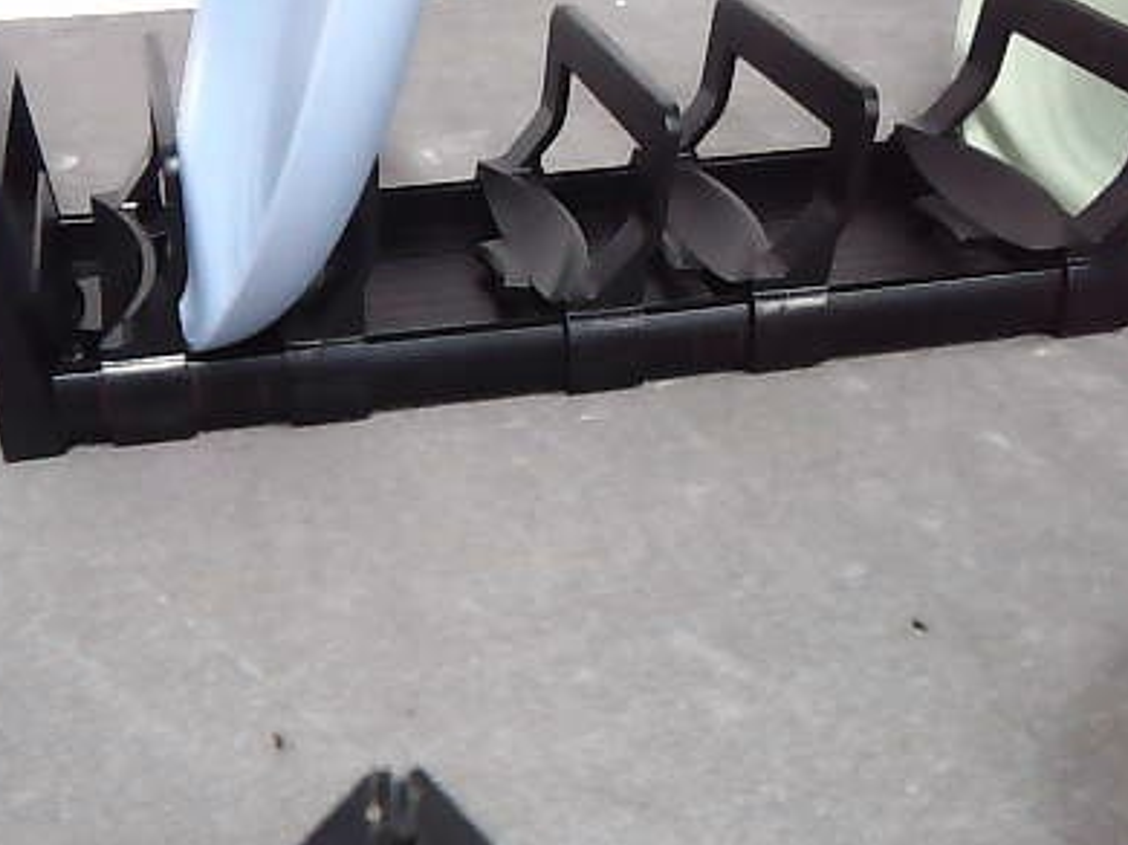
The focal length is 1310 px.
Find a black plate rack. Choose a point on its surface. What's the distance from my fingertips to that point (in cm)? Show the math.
Where the fingertips would meet: at (394, 814), depth ≈ 13.3 cm
Black plate rack: at (510, 279), depth ≈ 41.0 cm
Ahead = object depth − fingertip depth = 41.0 − 13.3 = 27.7 cm
Right of the fingertips ≈ 3.6 cm
Down from the fingertips ≈ -11.1 cm
Distance = √(ahead² + right² + down²) = √(27.7² + 3.6² + (-11.1)²) = 30.1 cm
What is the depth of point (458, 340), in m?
0.369
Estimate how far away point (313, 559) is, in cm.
32.1
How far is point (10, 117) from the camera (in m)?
0.357
